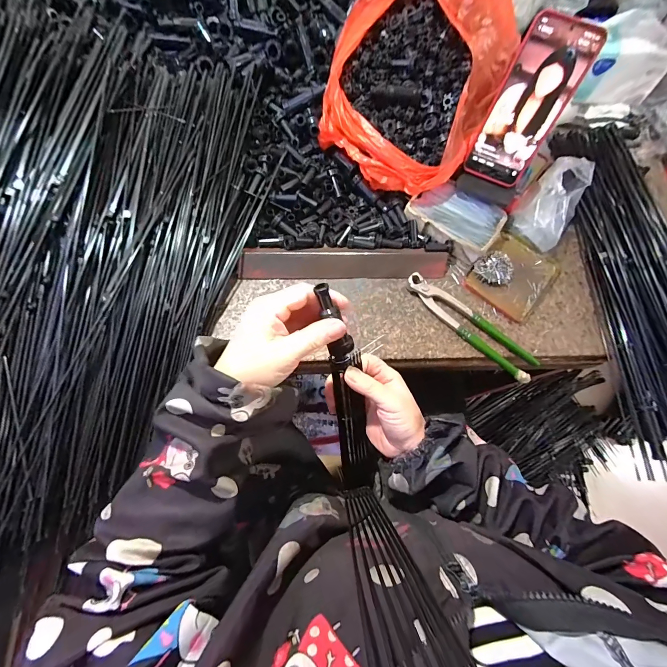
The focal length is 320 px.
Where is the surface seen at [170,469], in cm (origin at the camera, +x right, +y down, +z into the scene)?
(-12.3, 10.2, 24.2)

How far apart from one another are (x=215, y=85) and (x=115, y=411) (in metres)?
0.44

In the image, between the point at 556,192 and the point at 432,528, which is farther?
the point at 556,192

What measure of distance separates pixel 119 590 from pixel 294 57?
64.3 cm

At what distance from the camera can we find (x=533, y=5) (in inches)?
19.88

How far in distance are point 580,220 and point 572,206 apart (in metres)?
0.03

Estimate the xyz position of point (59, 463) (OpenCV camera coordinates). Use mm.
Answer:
(-271, 129, 317)

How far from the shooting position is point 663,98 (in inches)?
20.97

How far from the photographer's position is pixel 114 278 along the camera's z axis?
0.36m

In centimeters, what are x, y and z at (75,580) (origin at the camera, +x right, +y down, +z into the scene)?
(-18.3, 17.6, 22.8)

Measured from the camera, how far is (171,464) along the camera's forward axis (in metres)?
0.25

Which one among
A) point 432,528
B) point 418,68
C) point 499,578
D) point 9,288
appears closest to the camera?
point 499,578

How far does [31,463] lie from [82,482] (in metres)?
0.05

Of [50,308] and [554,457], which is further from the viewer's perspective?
[554,457]

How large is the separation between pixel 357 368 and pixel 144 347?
0.24m

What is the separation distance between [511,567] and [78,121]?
594 millimetres

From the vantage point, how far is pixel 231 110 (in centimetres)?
44.8

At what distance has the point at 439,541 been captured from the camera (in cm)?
25.4

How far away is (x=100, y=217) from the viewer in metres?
0.36

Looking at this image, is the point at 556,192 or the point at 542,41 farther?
the point at 556,192

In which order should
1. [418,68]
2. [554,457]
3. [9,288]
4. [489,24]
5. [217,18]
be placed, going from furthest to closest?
[554,457]
[217,18]
[418,68]
[489,24]
[9,288]

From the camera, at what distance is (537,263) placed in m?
0.48

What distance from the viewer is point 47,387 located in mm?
327
